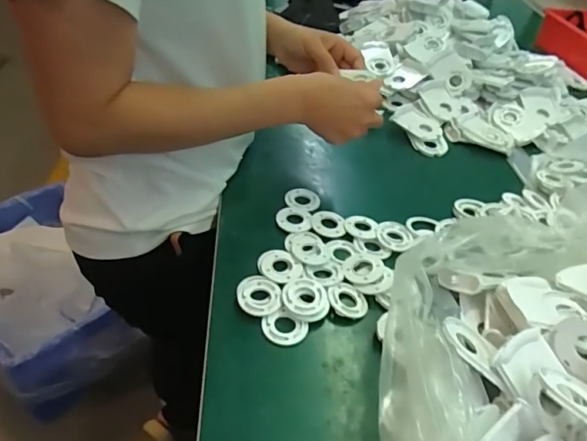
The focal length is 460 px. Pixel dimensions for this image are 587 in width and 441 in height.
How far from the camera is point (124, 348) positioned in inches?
45.17

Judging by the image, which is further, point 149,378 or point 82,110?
point 149,378

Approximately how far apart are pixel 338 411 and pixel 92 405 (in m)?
0.923

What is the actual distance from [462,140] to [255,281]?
18.80 inches

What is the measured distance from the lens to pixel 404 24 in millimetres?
916

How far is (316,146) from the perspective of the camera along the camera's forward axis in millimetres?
717

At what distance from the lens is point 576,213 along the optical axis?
594 mm

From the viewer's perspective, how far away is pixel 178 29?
0.467m

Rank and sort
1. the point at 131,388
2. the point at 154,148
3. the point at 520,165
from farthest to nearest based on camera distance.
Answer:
the point at 131,388 > the point at 520,165 > the point at 154,148

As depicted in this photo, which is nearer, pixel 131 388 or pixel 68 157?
pixel 68 157

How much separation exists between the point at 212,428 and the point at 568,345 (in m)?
0.309

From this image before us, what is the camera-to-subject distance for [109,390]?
1.117m

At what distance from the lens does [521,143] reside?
29.96 inches

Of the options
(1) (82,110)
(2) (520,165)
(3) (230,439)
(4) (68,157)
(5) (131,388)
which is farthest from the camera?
(5) (131,388)

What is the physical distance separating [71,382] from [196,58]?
0.931 metres

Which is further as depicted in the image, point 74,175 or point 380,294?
point 74,175

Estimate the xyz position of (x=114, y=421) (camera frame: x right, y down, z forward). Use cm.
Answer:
(-42.3, 47.4, 108.5)

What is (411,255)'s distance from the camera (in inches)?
17.01

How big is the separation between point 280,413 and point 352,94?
1.080 ft

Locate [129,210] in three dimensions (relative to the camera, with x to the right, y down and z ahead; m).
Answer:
(-0.190, -0.011, 0.532)

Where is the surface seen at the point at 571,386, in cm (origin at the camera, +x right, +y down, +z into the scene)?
(22.0, 13.2, 36.5)

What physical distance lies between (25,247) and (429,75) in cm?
105.6

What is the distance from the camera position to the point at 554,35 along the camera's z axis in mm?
1159
